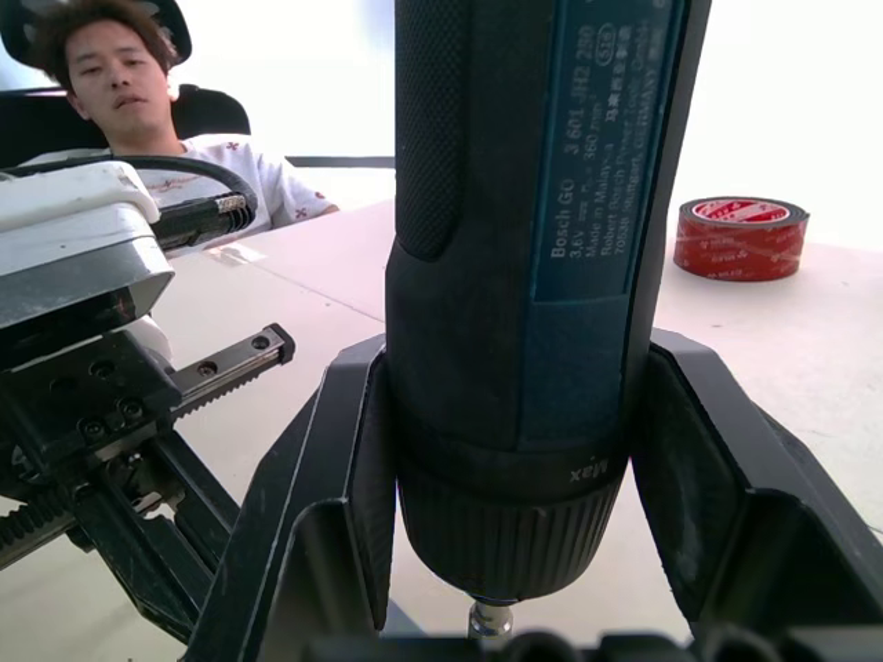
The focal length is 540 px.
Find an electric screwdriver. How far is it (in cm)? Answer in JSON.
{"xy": [541, 109], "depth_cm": 5.6}
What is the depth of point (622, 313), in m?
0.07
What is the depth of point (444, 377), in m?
0.07
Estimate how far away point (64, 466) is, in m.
0.12
